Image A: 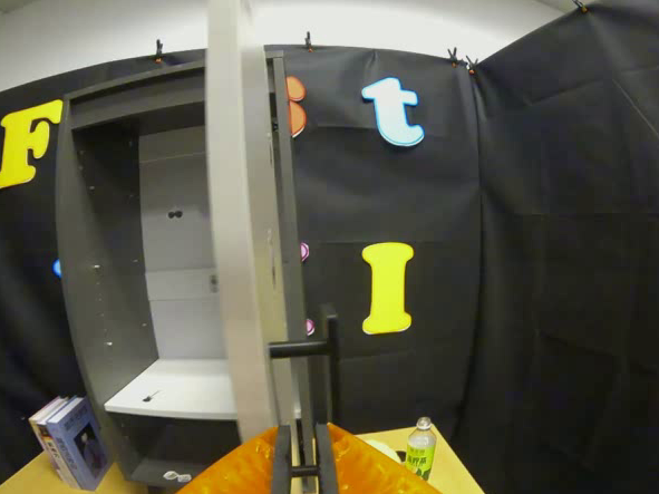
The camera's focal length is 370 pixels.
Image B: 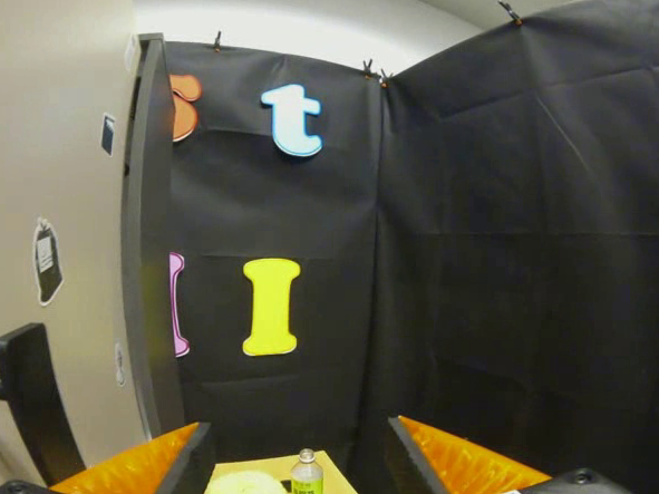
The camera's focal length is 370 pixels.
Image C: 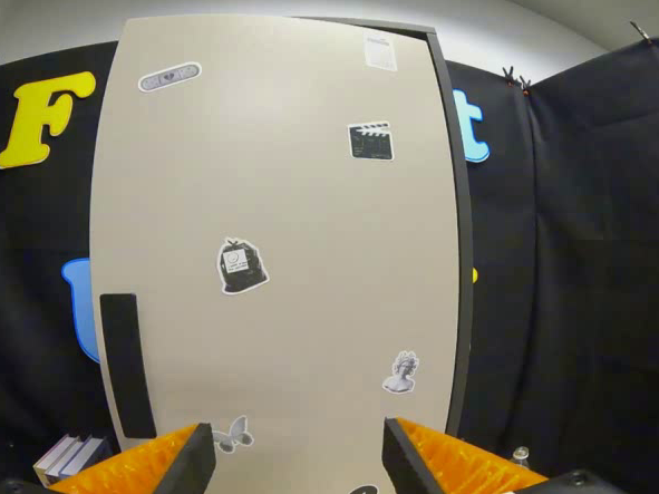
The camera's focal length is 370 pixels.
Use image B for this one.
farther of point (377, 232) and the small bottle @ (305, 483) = point (377, 232)
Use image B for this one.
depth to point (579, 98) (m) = 0.540
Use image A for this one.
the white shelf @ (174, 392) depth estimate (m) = 0.568
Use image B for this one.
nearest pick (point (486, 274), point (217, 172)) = point (486, 274)
